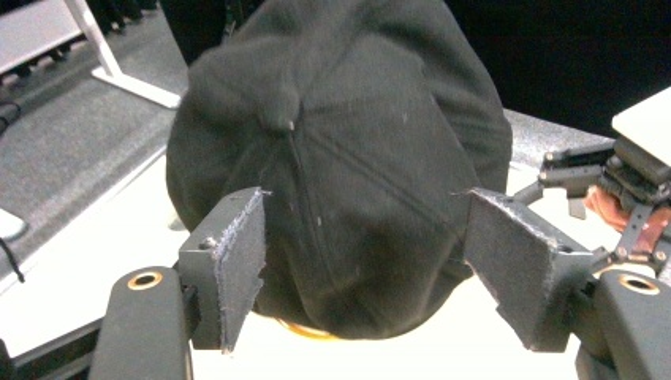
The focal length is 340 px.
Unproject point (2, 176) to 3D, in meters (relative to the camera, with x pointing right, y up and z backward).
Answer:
(-1.205, 0.050, -1.235)

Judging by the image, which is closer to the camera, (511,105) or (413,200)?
(413,200)

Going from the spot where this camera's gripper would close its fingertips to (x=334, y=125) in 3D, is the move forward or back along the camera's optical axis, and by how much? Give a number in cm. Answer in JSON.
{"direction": "forward", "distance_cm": 3.3}

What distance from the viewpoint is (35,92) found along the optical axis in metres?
1.53

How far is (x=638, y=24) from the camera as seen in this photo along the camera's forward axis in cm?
102.2

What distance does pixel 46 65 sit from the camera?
65.01 inches

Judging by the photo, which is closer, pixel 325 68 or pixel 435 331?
pixel 325 68

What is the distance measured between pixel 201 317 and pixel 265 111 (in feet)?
0.32

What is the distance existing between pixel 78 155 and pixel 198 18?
0.72 meters

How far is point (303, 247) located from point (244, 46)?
115 millimetres

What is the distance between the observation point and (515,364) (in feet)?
1.06

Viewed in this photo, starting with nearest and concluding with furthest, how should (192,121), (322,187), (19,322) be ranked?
(322,187)
(192,121)
(19,322)

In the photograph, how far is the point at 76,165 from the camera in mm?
1278

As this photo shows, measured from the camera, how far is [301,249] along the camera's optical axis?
15.7cm

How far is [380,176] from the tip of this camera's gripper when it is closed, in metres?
0.04

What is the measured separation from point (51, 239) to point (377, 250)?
131.6cm

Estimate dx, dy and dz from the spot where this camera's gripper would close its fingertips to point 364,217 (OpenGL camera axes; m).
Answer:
(0.003, -0.005, -0.037)

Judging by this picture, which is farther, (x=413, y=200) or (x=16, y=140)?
(x=16, y=140)

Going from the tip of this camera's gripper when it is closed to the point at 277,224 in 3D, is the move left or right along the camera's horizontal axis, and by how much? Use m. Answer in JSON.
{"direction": "left", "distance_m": 0.036}

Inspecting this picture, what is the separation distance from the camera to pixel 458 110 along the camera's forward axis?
185 millimetres

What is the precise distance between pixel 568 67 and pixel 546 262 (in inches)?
56.56

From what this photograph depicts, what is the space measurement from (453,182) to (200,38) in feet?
5.16

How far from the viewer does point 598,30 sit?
1075 mm

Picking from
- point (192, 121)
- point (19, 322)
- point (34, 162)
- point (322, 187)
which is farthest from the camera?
point (34, 162)

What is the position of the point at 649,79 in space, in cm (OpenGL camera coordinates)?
(103.1, 36.3, -112.2)

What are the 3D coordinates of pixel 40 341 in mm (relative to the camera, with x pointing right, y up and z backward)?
(-274, -140, -317)

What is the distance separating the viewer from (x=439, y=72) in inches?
7.18
